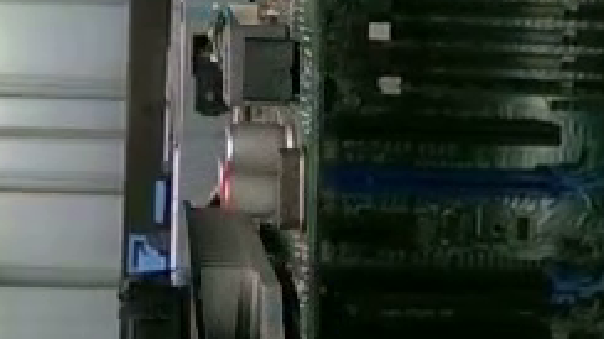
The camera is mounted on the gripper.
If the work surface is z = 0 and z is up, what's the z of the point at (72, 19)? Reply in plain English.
Relative to the work surface, the height of the point at (72, 19) is 0.0 cm.
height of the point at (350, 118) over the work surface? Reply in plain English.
The point at (350, 118) is 1.7 cm above the work surface.
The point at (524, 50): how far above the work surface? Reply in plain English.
Measured up from the work surface, the point at (524, 50) is at 1.6 cm.
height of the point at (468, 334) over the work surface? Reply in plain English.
Relative to the work surface, the height of the point at (468, 334) is 1.6 cm.
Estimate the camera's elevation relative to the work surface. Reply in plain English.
The lens's height over the work surface is 39.9 cm.
